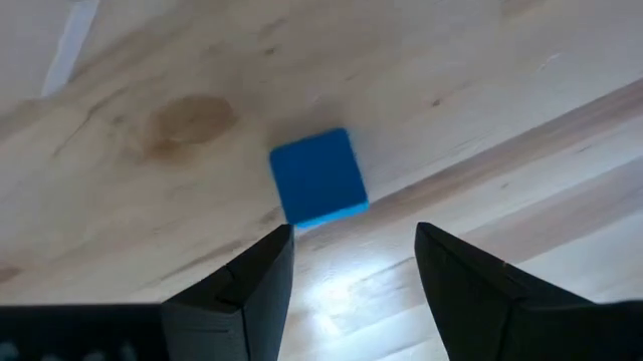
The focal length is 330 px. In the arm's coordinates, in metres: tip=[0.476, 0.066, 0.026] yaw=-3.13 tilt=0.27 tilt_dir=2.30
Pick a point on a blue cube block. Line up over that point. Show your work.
Blue cube block: pixel (315, 170)
Spot straight below the gripper: (352, 218)
Error right in the image: about -0.011 m
Error up in the image: about 0.015 m
Image right, in the arm's axes = (cos(yaw), sin(yaw)) = (cos(-3.13), sin(-3.13)) = (-1.000, -0.012)
Image up, in the arm's axes = (-sin(yaw), cos(yaw)) = (0.012, -1.000)
Move = error right * image right + error up * image up = -0.011 * (-1.000, -0.012) + 0.015 * (0.012, -1.000) = (0.011, -0.015) m
New position = tip + move = (0.476, 0.066) + (0.011, -0.015) = (0.487, 0.051) m
Distance to move = sqrt(0.011^2 + (-0.015)^2) = 0.019 m
Lined up already (within 0.02 m)? 0.019 < 0.02, so yes
